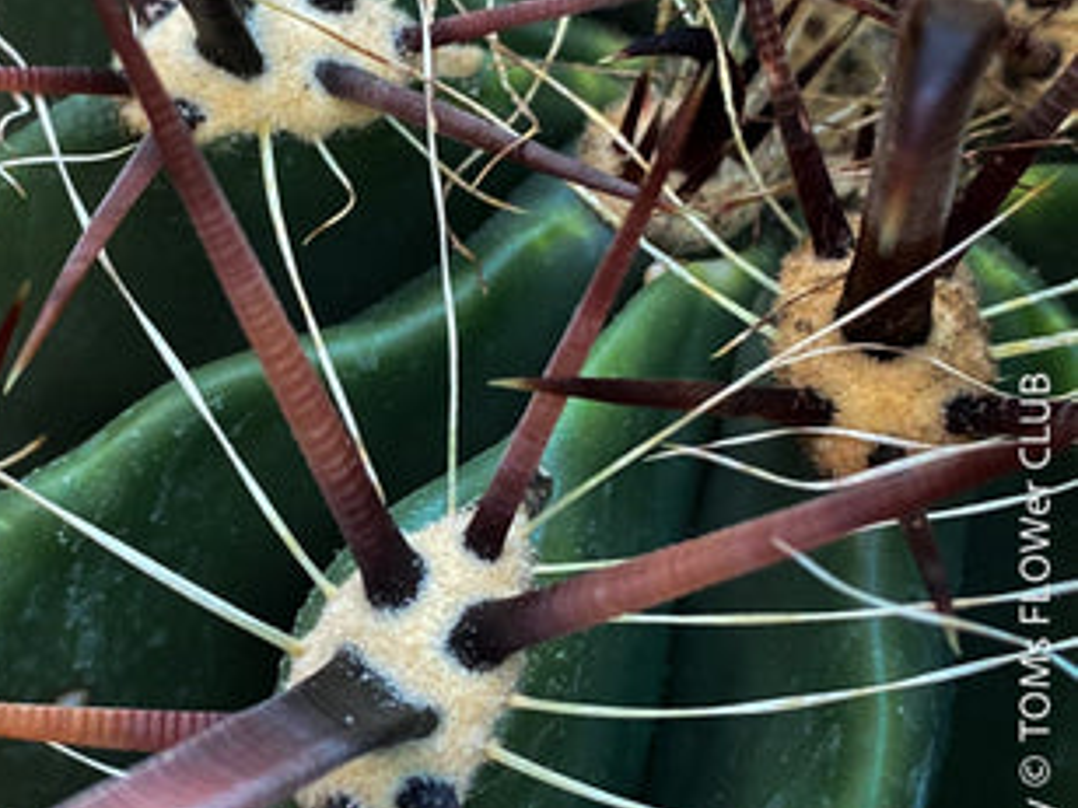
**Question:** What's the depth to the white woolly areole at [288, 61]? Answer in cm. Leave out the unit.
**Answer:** 18.7

